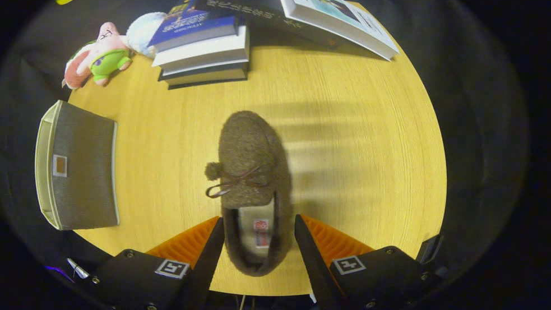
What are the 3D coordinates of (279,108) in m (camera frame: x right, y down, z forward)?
(0.008, -0.084, 0.282)

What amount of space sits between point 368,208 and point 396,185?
6.5cm

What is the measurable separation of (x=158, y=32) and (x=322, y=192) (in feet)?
1.376

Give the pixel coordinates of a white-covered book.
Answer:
(335, 16)

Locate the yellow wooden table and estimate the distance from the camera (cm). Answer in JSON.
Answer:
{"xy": [357, 162], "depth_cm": 26.2}

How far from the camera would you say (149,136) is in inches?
11.24

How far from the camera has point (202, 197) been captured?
266 mm

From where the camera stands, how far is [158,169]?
0.275 m

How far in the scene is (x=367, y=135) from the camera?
26.8cm

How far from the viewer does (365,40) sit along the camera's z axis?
0.231m

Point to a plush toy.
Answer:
(99,58)

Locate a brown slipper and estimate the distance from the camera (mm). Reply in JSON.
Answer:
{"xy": [251, 185], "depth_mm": 189}

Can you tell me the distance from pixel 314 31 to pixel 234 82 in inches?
6.89

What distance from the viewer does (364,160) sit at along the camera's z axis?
0.262m

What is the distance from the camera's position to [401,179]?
9.91 inches

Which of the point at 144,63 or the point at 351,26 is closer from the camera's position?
the point at 351,26

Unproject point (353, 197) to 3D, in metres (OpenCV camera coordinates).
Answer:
(0.118, 0.073, 0.253)

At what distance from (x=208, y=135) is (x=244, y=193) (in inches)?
5.73

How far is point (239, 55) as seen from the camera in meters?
0.235

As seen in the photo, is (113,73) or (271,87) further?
(113,73)

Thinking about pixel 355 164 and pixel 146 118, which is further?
pixel 146 118
